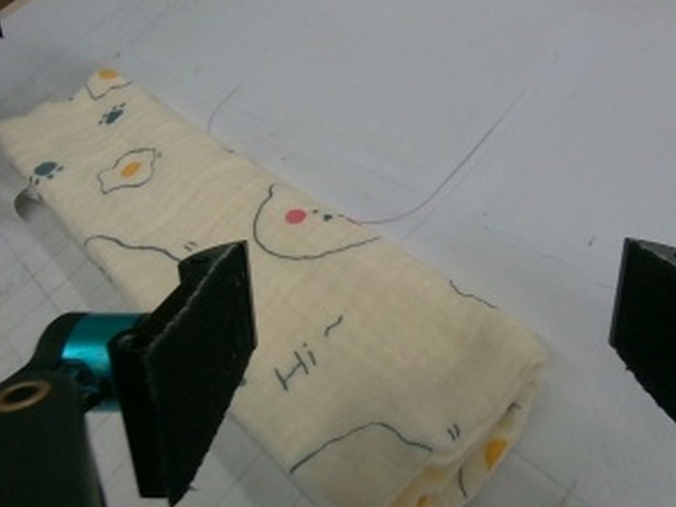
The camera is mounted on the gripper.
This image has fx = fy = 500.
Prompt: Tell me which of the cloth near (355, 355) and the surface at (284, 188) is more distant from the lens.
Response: surface at (284, 188)

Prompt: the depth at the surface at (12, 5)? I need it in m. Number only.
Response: 0.471

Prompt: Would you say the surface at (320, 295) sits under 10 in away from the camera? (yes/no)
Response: Yes

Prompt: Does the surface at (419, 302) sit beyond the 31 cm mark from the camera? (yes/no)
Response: No

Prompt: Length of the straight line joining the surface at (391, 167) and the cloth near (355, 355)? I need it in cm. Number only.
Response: 9.3

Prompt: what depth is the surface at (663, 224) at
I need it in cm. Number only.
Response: 15.5

